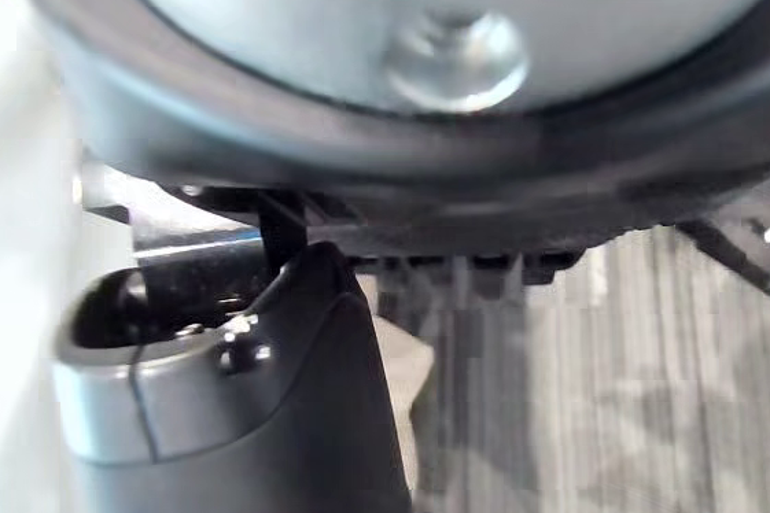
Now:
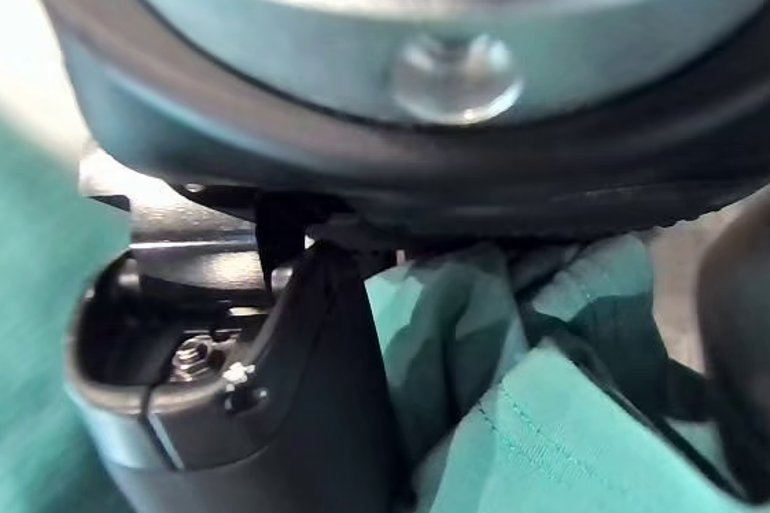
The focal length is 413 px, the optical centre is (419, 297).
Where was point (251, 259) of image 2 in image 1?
moved
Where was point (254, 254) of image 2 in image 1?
moved
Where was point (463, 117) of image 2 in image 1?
moved
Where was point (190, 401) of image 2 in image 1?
moved
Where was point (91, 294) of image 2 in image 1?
on the gripper
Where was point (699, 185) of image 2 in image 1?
on the gripper
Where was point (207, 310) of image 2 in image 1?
on the gripper
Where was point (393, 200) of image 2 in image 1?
on the gripper
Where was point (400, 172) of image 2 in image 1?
on the gripper
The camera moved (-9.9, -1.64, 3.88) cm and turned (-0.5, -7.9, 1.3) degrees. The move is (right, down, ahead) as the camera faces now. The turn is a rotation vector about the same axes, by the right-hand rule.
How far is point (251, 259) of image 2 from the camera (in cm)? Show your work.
Match in image 1: it moved, so can't triangulate
Estimated depth ≈ 5.8 cm
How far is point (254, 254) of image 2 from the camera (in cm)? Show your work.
Match in image 1: it moved, so can't triangulate
Estimated depth ≈ 5.8 cm
